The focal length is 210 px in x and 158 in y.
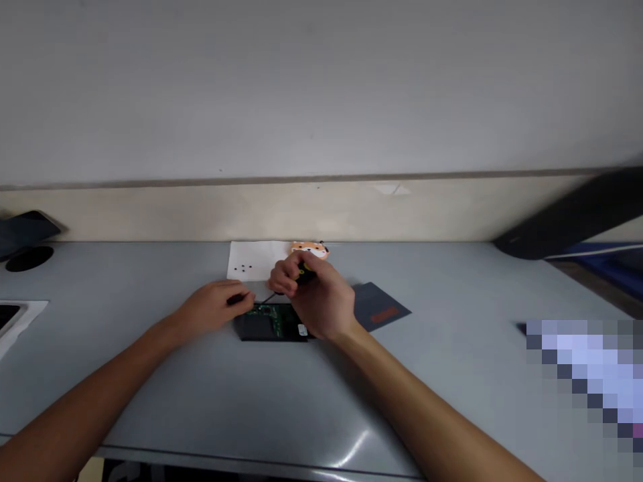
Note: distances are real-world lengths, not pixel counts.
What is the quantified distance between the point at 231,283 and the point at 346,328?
0.16m

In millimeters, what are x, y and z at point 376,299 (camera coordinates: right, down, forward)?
(72, 115, 378)

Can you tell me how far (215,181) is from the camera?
30.6 centimetres

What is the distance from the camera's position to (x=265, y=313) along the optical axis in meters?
0.32

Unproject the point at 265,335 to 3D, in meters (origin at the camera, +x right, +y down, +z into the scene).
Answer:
(-0.076, 0.177, 0.295)

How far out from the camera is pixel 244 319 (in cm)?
28.9

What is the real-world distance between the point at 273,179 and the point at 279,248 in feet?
0.60

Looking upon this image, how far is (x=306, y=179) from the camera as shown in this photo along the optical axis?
13.98 inches

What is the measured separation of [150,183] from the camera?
263 mm

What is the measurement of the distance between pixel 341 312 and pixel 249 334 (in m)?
0.15

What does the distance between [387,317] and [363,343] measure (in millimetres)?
122

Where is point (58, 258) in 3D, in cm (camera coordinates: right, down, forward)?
(-55.1, 5.4, 28.0)

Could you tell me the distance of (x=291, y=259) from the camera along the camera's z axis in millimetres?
243

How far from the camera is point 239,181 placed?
0.32 m

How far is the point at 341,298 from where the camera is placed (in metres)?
0.23

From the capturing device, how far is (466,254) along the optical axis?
0.56m
